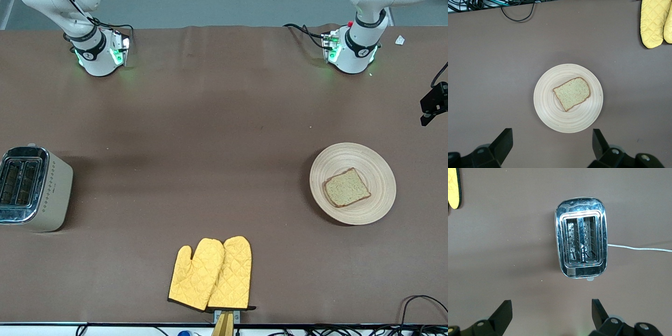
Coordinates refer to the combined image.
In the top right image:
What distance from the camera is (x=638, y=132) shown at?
2.037ft

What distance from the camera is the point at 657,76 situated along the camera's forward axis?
0.614 metres

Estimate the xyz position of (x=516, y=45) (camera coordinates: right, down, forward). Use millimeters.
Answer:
(-207, -186, 627)

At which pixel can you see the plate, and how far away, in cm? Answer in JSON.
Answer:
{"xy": [553, 116], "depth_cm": 60.9}

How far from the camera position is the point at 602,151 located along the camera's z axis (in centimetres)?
11.4

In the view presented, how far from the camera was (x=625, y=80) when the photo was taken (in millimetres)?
619

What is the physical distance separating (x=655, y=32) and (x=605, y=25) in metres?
0.225

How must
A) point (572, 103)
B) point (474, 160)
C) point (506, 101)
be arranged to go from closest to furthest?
point (474, 160) < point (572, 103) < point (506, 101)

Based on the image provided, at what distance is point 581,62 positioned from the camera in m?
0.625

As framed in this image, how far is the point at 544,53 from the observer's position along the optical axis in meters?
0.627

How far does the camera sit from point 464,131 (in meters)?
0.638

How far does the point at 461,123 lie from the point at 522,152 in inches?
12.56

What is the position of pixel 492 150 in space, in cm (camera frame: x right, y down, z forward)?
(-5.8, 5.4, 11.3)

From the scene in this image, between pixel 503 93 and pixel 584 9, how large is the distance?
1.772ft

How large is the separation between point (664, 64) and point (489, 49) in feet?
2.639

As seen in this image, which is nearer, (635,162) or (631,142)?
(635,162)

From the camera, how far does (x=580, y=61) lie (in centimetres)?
62.5

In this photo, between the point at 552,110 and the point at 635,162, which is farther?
the point at 552,110
